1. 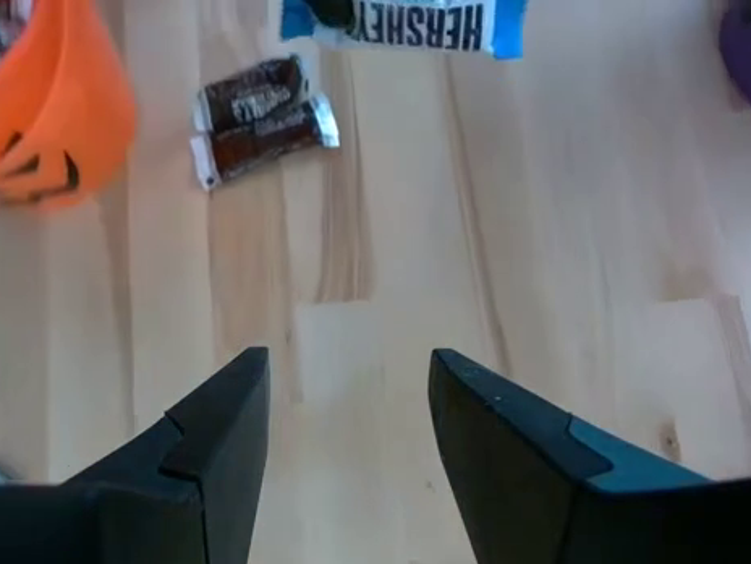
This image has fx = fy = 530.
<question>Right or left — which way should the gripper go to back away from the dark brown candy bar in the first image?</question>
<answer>right</answer>
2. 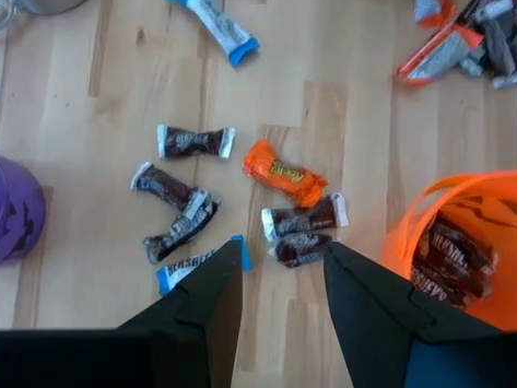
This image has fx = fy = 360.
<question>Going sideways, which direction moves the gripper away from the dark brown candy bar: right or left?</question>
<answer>right</answer>
